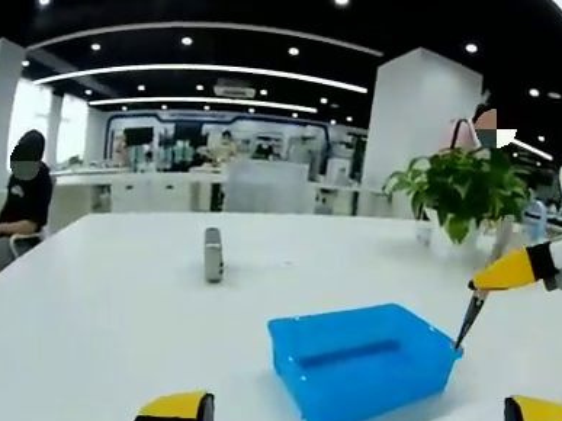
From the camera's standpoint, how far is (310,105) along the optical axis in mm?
5223

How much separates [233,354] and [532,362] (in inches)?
15.19

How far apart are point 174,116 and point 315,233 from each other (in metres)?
5.071

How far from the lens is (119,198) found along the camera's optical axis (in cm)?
244.4

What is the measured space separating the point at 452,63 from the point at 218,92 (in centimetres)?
381.5

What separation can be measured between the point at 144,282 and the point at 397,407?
442mm

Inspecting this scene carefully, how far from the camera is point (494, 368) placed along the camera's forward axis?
0.877 feet

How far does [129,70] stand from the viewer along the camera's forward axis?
14.391ft

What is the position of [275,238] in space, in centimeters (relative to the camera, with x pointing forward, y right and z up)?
(83.3, -1.6, -7.6)

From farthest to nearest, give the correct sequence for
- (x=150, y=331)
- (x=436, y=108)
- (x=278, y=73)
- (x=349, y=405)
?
(x=278, y=73), (x=436, y=108), (x=150, y=331), (x=349, y=405)

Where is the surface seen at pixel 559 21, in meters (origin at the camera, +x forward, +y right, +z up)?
(1.486, 2.254, 1.894)

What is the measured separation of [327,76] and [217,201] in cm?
286.5

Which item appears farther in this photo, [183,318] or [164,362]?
[183,318]

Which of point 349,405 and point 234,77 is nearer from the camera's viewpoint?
point 349,405

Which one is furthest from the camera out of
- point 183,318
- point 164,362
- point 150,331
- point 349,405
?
point 183,318

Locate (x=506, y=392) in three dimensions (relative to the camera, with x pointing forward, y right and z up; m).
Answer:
(0.220, 0.234, -0.198)

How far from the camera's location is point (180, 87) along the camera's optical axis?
509.2cm

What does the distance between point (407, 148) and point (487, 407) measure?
3.082 m

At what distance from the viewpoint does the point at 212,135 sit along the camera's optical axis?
5.242 m

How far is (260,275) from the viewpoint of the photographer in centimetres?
56.6

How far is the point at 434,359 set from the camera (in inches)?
10.41

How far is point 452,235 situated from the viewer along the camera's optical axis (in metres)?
0.678

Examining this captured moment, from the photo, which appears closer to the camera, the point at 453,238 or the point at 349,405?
the point at 349,405
